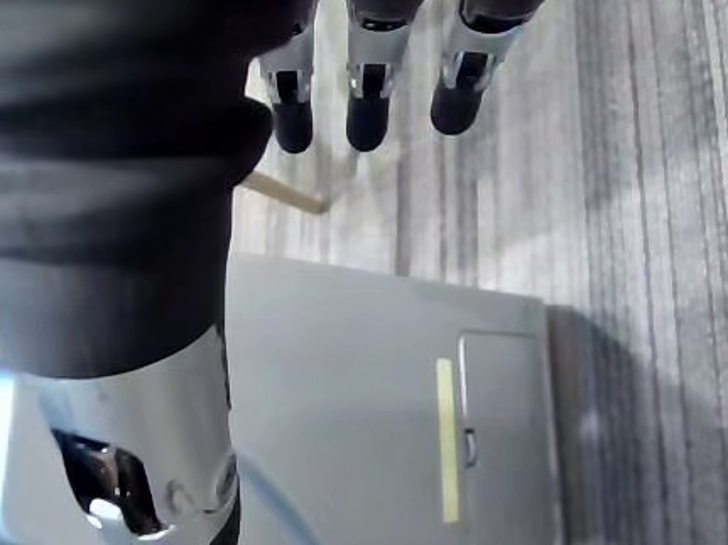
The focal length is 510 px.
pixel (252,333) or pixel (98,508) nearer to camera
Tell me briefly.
Going with pixel (98,508).
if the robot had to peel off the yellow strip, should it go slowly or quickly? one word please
slowly
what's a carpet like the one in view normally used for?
covering a floor
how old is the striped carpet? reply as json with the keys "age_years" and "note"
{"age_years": null, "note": "can't tell the carpet's age from a photo"}
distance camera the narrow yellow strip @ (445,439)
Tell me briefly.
Its depth is about 315 millimetres.
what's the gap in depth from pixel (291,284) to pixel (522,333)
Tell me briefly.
That's about 141 millimetres.
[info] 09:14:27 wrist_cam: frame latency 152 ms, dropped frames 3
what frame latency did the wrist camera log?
the logged frame latency was 152 ms.
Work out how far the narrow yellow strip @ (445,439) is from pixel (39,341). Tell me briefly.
My estimate is 287 millimetres.
